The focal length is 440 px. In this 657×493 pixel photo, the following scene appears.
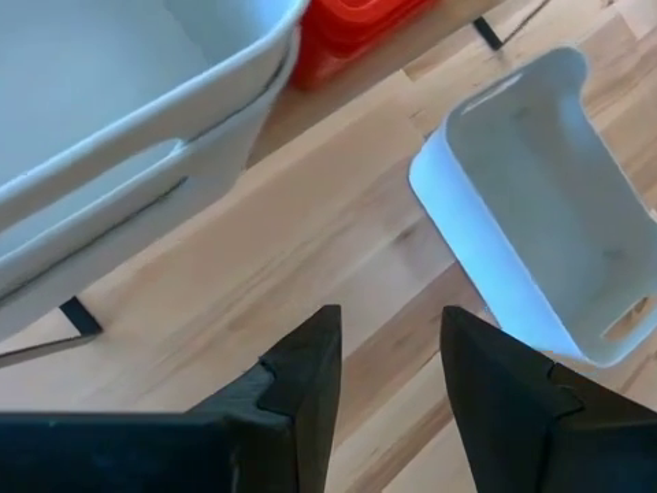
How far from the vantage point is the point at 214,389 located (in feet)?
0.976

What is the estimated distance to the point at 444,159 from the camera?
280 mm

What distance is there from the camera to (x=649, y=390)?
36.2cm

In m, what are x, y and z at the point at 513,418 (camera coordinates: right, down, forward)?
(0.029, 0.027, 0.068)

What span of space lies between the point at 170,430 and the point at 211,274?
281 mm

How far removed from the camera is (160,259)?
0.304m

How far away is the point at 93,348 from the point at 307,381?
0.875 feet

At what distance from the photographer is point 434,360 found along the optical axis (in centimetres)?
32.9

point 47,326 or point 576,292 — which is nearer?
point 47,326

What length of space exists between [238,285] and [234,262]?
0.016 metres

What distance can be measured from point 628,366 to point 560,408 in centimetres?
38.8

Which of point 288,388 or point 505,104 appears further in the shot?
point 505,104

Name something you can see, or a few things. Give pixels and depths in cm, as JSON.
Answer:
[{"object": "lone basket", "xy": [561, 233], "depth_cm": 36.7}]

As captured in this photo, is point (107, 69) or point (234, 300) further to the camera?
point (234, 300)

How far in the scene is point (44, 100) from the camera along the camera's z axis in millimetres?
168

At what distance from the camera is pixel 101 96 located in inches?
6.79

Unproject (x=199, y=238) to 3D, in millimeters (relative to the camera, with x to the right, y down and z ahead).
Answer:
(-88, -5, 310)

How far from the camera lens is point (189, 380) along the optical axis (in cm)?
29.5
